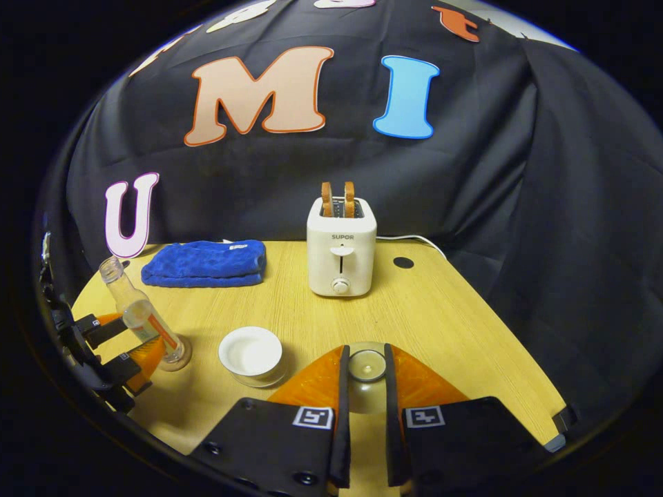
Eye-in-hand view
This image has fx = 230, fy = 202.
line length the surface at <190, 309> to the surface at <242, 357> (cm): 22.3
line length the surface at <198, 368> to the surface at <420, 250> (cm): 64.0
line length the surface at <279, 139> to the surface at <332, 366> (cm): 58.4
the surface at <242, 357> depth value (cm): 24.3
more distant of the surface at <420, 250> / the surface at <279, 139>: surface at <420, 250>
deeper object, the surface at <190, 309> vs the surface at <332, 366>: surface at <190, 309>
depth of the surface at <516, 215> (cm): 52.4
